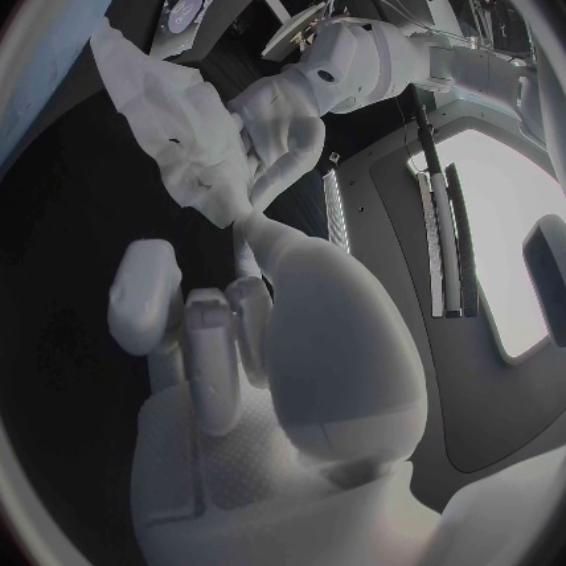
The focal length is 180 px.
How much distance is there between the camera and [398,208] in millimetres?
1637

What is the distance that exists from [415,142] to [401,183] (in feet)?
2.175

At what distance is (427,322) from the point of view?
1124 mm

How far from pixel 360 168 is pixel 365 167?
90 millimetres

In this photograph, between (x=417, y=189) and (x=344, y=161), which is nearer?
(x=417, y=189)

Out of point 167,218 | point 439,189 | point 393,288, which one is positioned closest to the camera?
point 439,189

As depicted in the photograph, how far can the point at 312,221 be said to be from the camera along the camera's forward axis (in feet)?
5.815

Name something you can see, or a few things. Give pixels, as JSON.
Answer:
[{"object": "mask", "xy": [172, 119]}]

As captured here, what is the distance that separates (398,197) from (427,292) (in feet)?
3.264

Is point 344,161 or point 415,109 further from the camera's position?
point 344,161

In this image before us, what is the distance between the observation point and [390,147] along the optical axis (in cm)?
202.2

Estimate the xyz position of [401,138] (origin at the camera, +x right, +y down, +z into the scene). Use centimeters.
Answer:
(174.9, -169.6, 191.5)

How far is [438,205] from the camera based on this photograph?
1.269 ft

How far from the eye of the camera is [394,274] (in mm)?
1447

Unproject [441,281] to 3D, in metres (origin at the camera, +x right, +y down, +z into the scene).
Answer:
(0.433, 0.001, 0.371)

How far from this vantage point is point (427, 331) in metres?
1.096

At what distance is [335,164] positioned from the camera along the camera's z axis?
2727 mm

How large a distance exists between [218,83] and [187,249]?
1.269m
